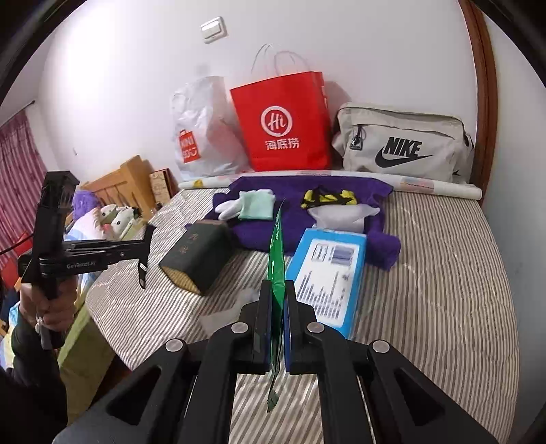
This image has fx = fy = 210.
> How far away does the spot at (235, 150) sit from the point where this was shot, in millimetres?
Estimated at 595 mm.
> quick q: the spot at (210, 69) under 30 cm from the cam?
no
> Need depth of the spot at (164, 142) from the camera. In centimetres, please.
About 81.4 cm.
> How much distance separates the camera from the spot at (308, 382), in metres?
It's 0.194 m away.
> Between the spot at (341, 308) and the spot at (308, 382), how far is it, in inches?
Somewhere around 3.9 in.
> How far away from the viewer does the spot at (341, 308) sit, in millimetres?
Looks like 198 mm.
